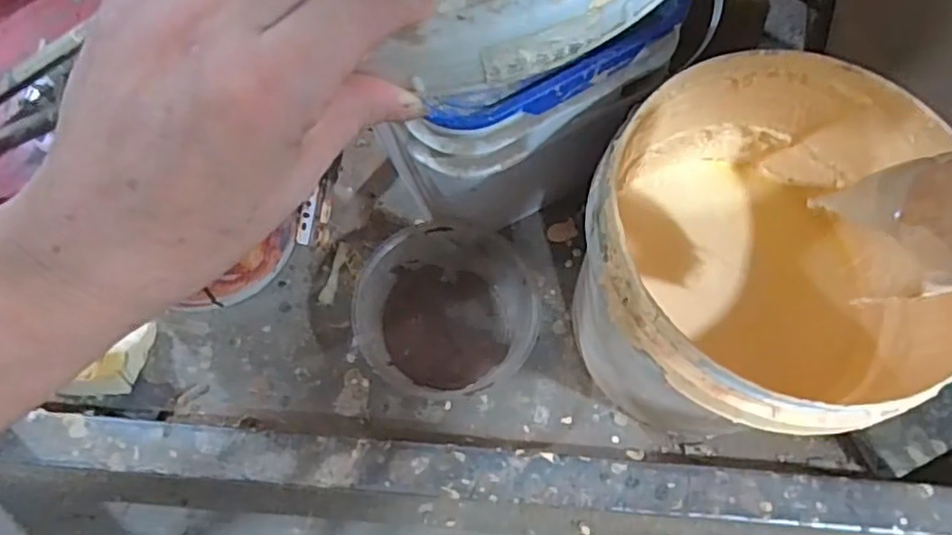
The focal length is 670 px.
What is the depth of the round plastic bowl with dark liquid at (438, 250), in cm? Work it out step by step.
Endpoints: (350, 310), (539, 310)
True size ~ 15.4 cm
Size in the image = 539 - 350 = 189 px
Distance = focal length * true size / size in the image = 670 * 15.4 / 189 = 54.6 cm
